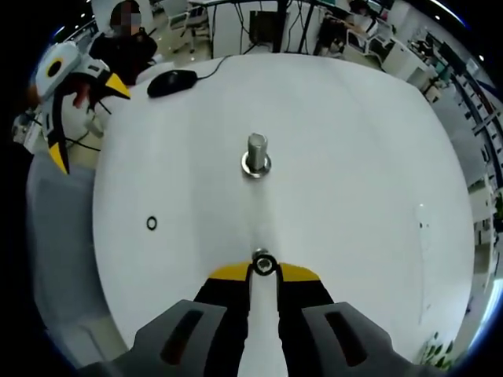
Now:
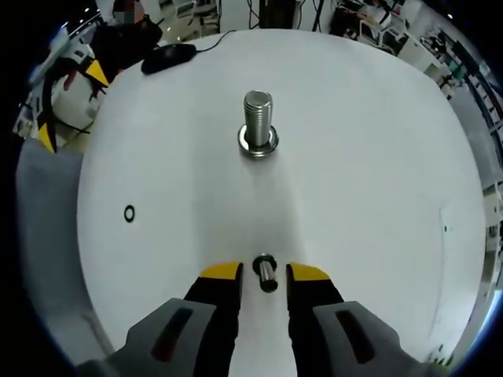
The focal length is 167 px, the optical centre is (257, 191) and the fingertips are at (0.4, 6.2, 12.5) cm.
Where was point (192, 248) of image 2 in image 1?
[202, 253]
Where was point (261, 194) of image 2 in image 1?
[259, 207]
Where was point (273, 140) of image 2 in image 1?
[268, 164]
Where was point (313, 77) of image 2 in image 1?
[299, 101]
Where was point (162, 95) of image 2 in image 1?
[170, 120]
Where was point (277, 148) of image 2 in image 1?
[270, 171]
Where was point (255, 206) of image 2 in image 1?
[254, 217]
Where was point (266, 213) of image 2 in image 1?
[262, 222]
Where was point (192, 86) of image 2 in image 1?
[196, 111]
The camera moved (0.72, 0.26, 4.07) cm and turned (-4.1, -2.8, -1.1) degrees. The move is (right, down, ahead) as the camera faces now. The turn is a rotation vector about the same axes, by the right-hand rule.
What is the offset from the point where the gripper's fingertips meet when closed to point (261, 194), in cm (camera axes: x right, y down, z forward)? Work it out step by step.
Match in image 1: (259, 207)
Lens distortion: small
Corrected for the turn = (259, 207) rotated by (4.1, 2.8, 1.1) degrees = (267, 195)
Parallax in x = 267 - 261 = 6 px, too small to triangulate
Estimated depth ≈ 14.9 cm
Right of the camera = (x - centre x) · depth / focal length = (261 - 257) · 14.9 / 167 = 0.4 cm
Down from the camera = (y - centre y) · depth / focal length = (194 - 191) · 14.9 / 167 = 0.3 cm
From the fingertips = (right, down, depth) - fingertips = (0.4, 0.3, 14.9) - (0.4, 6.2, 12.5) = (0.0, -5.9, 2.4) cm
Would the fingertips close on that exact spot? no
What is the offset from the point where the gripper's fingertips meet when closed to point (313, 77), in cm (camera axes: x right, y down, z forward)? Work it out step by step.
Match in image 1: (299, 101)
Lens distortion: too large to triangulate
Estimated depth ≈ 18.9 cm
Right of the camera ≈ 8.0 cm
Down from the camera ≈ -16.5 cm
From the fingertips = (right, down, depth) - fingertips = (8.0, -16.5, 18.9) - (0.4, 6.2, 12.5) = (7.6, -22.7, 6.4) cm
Would the fingertips close on that exact spot? no
